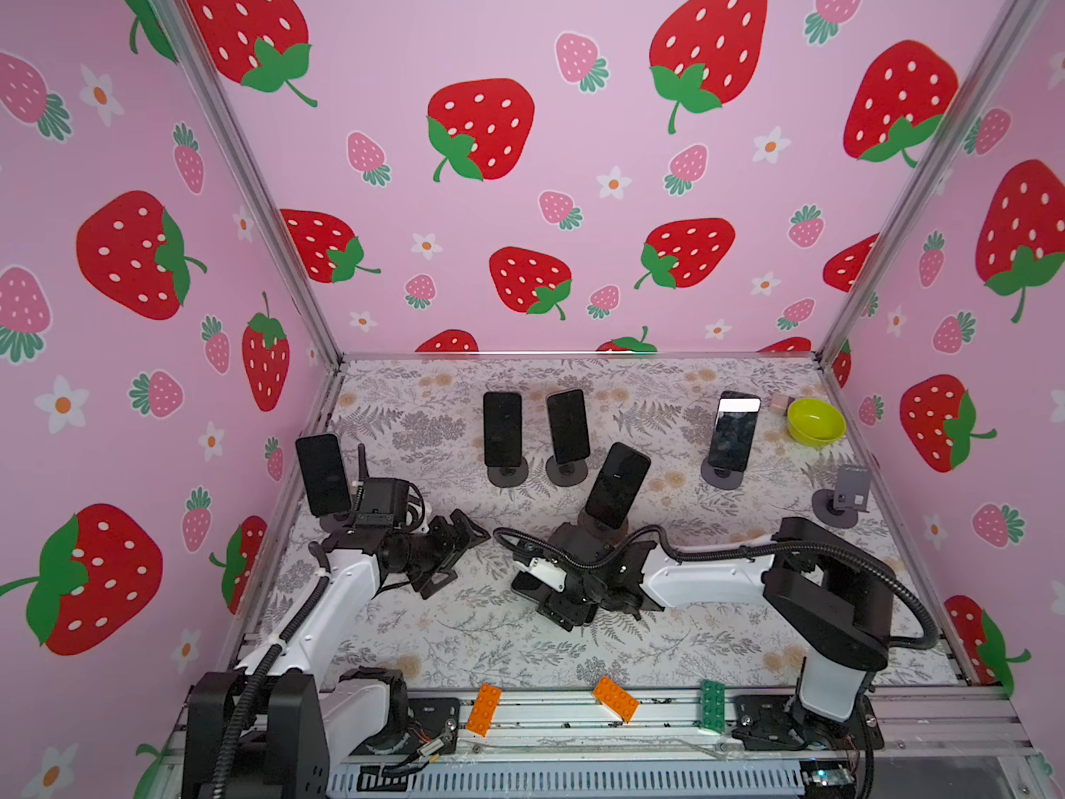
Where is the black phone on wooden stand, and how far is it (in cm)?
(611, 494), 102.2 cm
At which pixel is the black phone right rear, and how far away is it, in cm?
(736, 417), 96.2 cm
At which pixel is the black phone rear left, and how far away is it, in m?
(503, 422), 0.952 m
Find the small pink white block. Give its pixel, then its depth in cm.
(778, 402), 112.0 cm
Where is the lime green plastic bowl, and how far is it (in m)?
(814, 422), 1.104 m
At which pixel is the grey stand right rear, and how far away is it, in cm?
(723, 479), 102.2 cm
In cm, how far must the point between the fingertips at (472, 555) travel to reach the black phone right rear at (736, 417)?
53.5
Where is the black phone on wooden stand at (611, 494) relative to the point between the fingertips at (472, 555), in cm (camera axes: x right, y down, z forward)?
24.8, -7.1, 17.0
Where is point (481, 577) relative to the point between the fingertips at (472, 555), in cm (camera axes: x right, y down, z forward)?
0.9, 5.2, 4.8
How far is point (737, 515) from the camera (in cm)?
97.4
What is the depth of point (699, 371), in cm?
121.4
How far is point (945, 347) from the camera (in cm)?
89.4
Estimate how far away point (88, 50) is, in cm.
68.0
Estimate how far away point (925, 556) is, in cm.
95.9
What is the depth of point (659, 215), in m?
1.00
